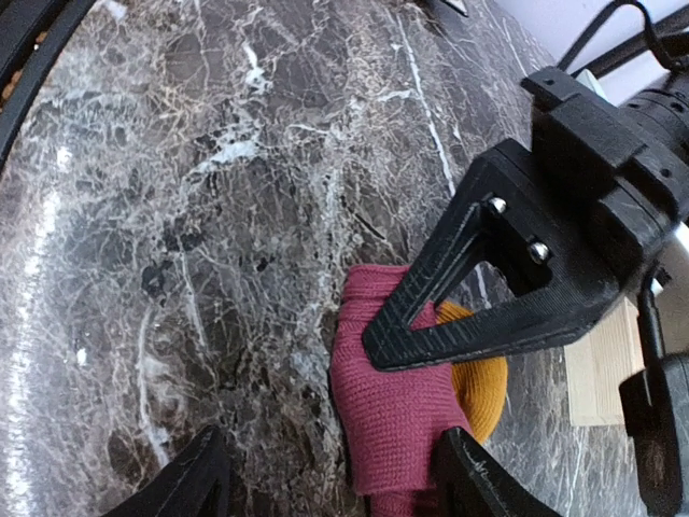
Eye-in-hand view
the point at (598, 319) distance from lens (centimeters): 9.4
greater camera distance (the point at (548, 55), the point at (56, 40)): point at (548, 55)
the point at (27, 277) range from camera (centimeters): 8.3
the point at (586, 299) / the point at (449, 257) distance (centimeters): 4.7
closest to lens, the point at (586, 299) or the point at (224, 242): point at (586, 299)
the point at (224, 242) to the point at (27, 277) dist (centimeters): 6.7
